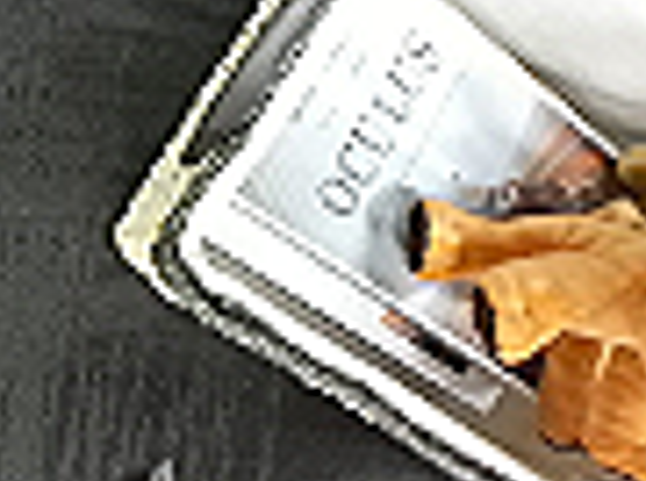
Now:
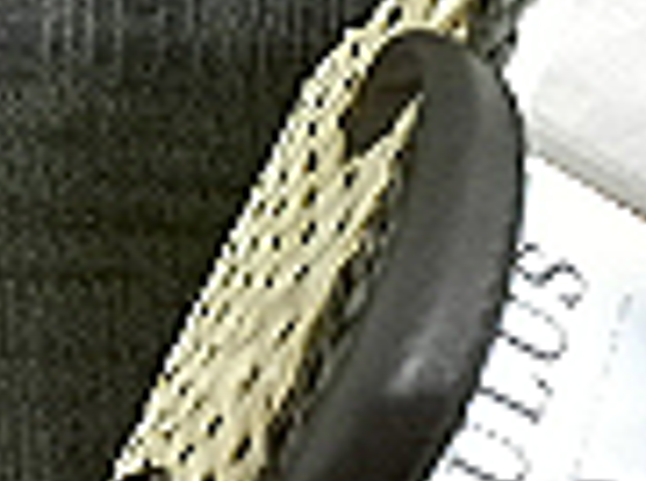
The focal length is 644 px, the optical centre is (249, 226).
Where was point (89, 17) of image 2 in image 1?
out of view
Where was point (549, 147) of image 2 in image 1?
out of view
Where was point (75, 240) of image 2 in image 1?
[149, 15]
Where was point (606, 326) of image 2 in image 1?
[447, 85]
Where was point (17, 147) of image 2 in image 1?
out of view
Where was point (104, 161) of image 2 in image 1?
out of view
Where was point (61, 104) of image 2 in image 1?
out of view
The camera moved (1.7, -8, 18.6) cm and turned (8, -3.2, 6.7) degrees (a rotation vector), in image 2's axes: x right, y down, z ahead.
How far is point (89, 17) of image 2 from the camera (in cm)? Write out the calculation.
Match in image 1: out of view, so can't triangulate
Depth by eye ~ 28.3 cm
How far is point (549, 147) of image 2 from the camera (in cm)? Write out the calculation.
Match in image 1: out of view, so can't triangulate
Depth by eye ~ 25.4 cm
